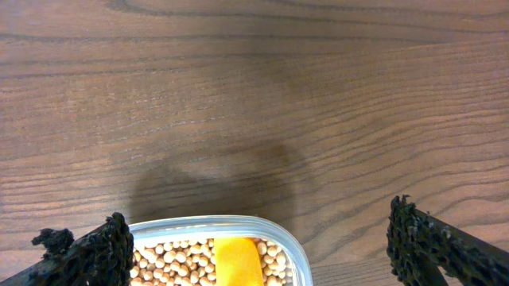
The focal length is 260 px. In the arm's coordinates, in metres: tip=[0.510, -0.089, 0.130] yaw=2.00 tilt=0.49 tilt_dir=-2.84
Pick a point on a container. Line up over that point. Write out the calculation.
Container: pixel (207, 226)
Where the gripper would land: (242, 189)
Gap right in the picture ≈ -0.023 m
Gap up in the picture ≈ -0.015 m
Picture right, in the arm's axes = (cos(yaw), sin(yaw)) = (cos(2.00), sin(2.00)) = (-0.416, 0.909)
Picture up, in the arm's axes = (-sin(yaw), cos(yaw)) = (-0.909, -0.416)
Move = gap right × picture right + gap up × picture up = -0.023 × (-0.416, 0.909) + (-0.015) × (-0.909, -0.416) = (0.023, -0.015) m
Goal = tip + move = (0.510, -0.089) + (0.023, -0.015) = (0.533, -0.104) m
Distance to move = √(0.023² + (-0.015)²) = 0.027 m
Lined up already (within 0.02 m)? 0.027 ≥ 0.02, so no
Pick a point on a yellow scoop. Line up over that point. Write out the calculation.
Yellow scoop: pixel (237, 258)
Where the gripper would land: (242, 189)
Gap right in the picture ≈ -0.004 m
Gap up in the picture ≈ -0.039 m
Picture right, in the arm's axes = (cos(yaw), sin(yaw)) = (cos(2.00), sin(2.00)) = (-0.416, 0.909)
Picture up, in the arm's axes = (-sin(yaw), cos(yaw)) = (-0.909, -0.416)
Move = gap right × picture right + gap up × picture up = -0.004 × (-0.416, 0.909) + (-0.039) × (-0.909, -0.416) = (0.037, 0.013) m
Goal = tip + move = (0.510, -0.089) + (0.037, 0.013) = (0.547, -0.076) m
Distance to move = √(0.037² + 0.013²) = 0.039 m
Lined up already (within 0.02 m)? 0.039 ≥ 0.02, so no
